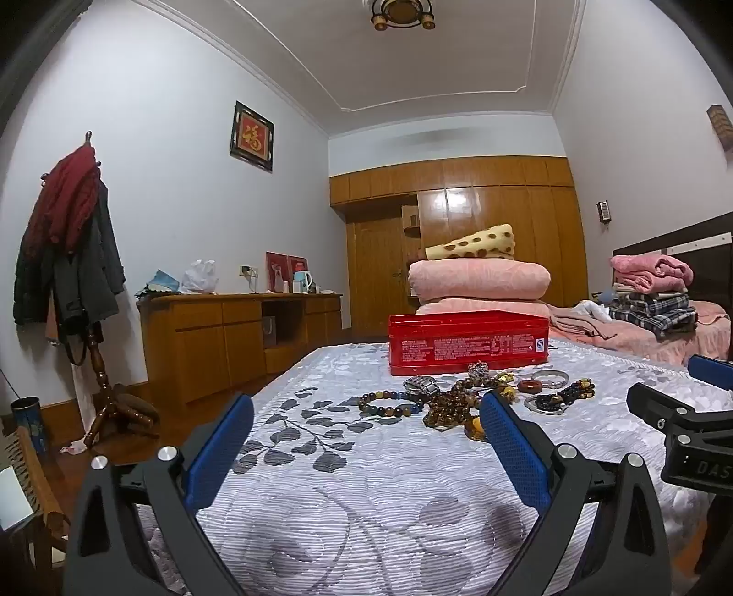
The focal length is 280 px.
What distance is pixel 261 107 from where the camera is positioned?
2397 millimetres

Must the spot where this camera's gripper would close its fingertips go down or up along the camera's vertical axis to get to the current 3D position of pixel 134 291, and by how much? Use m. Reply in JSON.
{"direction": "up", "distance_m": 0.167}

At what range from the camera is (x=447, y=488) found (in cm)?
12.5

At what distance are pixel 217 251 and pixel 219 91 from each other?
5.362 ft

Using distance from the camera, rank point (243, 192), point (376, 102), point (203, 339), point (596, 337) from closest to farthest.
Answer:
point (596, 337)
point (203, 339)
point (243, 192)
point (376, 102)

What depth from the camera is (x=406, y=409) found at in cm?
23.9

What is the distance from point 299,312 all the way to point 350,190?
7.545 feet

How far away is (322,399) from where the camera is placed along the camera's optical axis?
0.289 meters

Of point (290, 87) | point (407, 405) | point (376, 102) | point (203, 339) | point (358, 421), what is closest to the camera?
point (358, 421)

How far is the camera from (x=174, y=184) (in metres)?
1.579

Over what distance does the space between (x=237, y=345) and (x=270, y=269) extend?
4.007ft

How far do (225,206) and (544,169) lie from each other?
3.912 metres

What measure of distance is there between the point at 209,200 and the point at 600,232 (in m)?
4.060

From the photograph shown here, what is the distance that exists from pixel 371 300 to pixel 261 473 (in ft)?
13.837

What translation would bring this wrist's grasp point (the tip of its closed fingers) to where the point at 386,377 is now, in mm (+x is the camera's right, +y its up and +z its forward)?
(26, -52, 240)

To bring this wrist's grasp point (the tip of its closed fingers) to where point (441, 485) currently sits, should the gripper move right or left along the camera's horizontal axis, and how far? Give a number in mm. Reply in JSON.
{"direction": "right", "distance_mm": 41}

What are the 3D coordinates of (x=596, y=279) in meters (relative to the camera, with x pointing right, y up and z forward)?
(2.813, 0.400, 2.588)

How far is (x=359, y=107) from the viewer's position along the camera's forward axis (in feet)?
10.614

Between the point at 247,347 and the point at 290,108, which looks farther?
the point at 290,108

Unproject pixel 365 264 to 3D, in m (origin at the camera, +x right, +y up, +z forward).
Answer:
(-0.023, 0.745, 4.366)

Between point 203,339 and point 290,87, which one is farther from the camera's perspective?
point 290,87

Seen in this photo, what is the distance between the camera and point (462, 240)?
124.4 cm

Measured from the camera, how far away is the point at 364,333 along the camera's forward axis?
439.4 cm

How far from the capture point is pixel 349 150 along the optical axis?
3.866 m

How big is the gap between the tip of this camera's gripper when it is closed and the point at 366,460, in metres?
0.070

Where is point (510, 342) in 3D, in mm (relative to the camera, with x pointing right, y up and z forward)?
(202, -42, 358)
